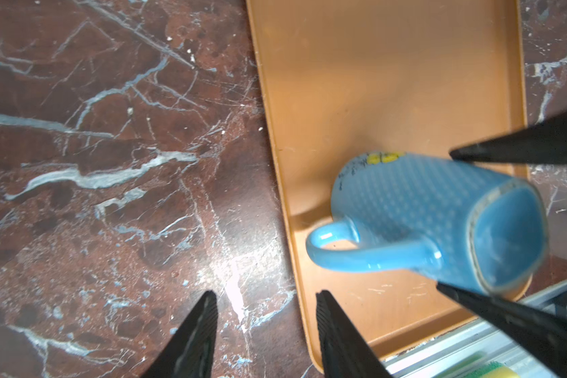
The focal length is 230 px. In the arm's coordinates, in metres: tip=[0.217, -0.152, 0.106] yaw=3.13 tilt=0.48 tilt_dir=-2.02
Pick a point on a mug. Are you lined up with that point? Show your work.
Mug: at (442, 218)
Where the gripper would land: (239, 235)
Gap right in the image ~ 0.092 m
Gap up in the image ~ 0.029 m
Image right, in the arm's axes = (cos(yaw), sin(yaw)) = (cos(3.13), sin(3.13)) = (-1.000, 0.012)
Image up, in the arm's axes = (-sin(yaw), cos(yaw)) = (-0.012, -1.000)
Move = gap right * image right + gap up * image up = 0.092 * (-1.000, 0.012) + 0.029 * (-0.012, -1.000) = (-0.092, -0.028) m
Target = tip + move = (0.217, -0.152) + (-0.092, -0.028) = (0.125, -0.180) m
Distance to move = sqrt((-0.092)**2 + (-0.028)**2) = 0.096 m
Lined up (within 0.02 m)? 0.096 >= 0.02, so no
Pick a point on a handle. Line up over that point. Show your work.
Handle: at (413, 252)
Where the gripper would land: (239, 235)
Gap right in the image ~ 0.081 m
Gap up in the image ~ 0.012 m (measured in the arm's xy plane; from this camera angle, the point appears below the landing spot)
Image right, in the arm's axes = (cos(yaw), sin(yaw)) = (cos(3.13), sin(3.13)) = (-1.000, 0.012)
Image up, in the arm's axes = (-sin(yaw), cos(yaw)) = (-0.012, -1.000)
Move = gap right * image right + gap up * image up = 0.081 * (-1.000, 0.012) + 0.012 * (-0.012, -1.000) = (-0.081, -0.011) m
Target = tip + move = (0.217, -0.152) + (-0.081, -0.011) = (0.136, -0.163) m
Distance to move = sqrt((-0.081)**2 + (-0.011)**2) = 0.082 m
Lined up before moving (within 0.02 m)? 0.082 >= 0.02, so no
